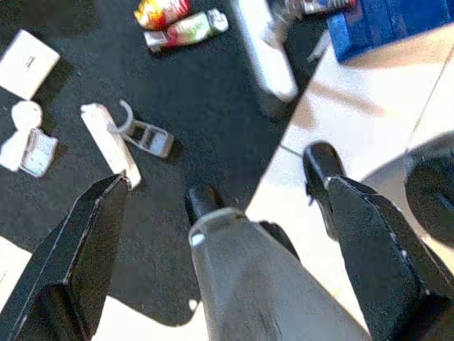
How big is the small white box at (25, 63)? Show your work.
Real size ≈ 10.2 cm
Edges: (8, 89), (41, 41)
Size in pixels = √((41 - 8)² + (89 - 41)²) = 58 px
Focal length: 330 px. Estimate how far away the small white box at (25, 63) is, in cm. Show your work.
Depth = focal length · real size / size in pixels = 330 · 10.2 / 58 = 58.0 cm
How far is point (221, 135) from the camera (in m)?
0.63
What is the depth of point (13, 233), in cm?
63.1
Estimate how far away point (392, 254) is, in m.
0.07
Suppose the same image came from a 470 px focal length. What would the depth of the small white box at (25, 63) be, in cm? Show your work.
Depth = focal length · real size / size in pixels = 470 · 10.2 / 58 = 82.7 cm
